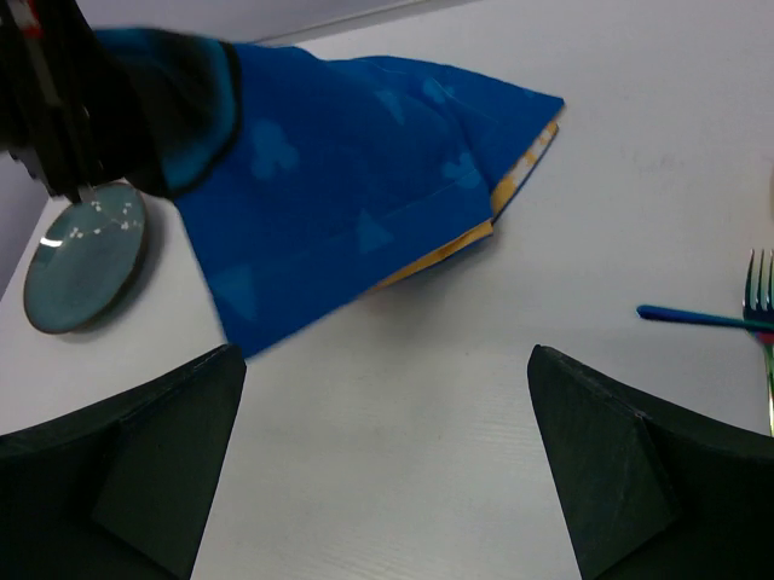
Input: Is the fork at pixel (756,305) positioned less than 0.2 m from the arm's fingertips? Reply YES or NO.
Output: NO
